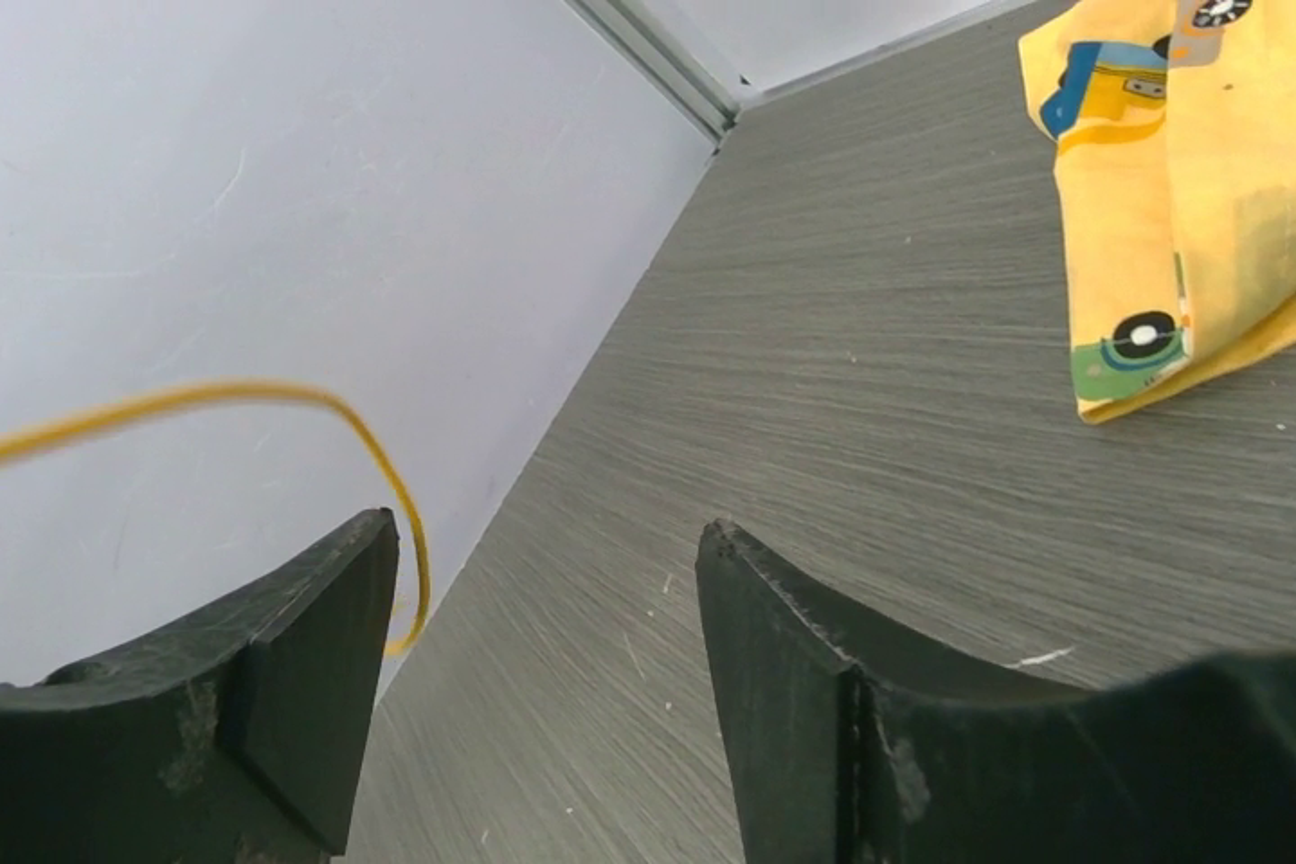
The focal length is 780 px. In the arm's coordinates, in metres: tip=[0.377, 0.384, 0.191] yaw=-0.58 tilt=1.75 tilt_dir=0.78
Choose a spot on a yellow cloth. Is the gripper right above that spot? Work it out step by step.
Yellow cloth: pixel (1176, 85)
Spot straight below the gripper: (1016, 850)
Offset right in the image ≈ 0.191 m
Offset up in the image ≈ 0.197 m
Image right, in the arm's axes = (cos(yaw), sin(yaw)) = (cos(-0.58), sin(-0.58)) = (0.836, -0.548)
Image up, in the arm's axes = (-sin(yaw), cos(yaw)) = (0.548, 0.836)
Move = offset right × image right + offset up × image up = 0.191 × (0.836, -0.548) + 0.197 × (0.548, 0.836) = (0.268, 0.060) m
New position = tip + move = (0.377, 0.384) + (0.268, 0.060) = (0.645, 0.444) m
Distance to move = √(0.268² + 0.060²) = 0.275 m
Lined up (within 0.02 m)? 0.275 ≥ 0.02, so no
